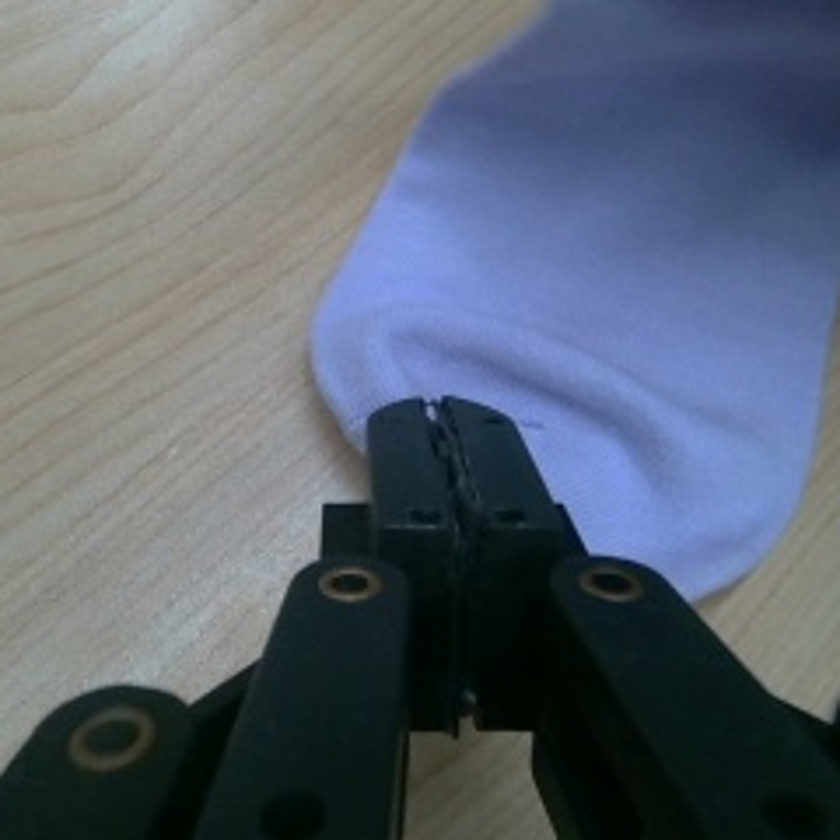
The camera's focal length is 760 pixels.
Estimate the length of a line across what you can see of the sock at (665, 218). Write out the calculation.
Physical size ~ 8.1 cm
Edges: (430, 112), (835, 295)
Size in the image = sqrt((835 - 430)**2 + (295 - 112)**2) = 444 px
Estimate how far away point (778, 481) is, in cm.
11.9
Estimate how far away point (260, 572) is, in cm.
11.0
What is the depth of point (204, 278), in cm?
13.1
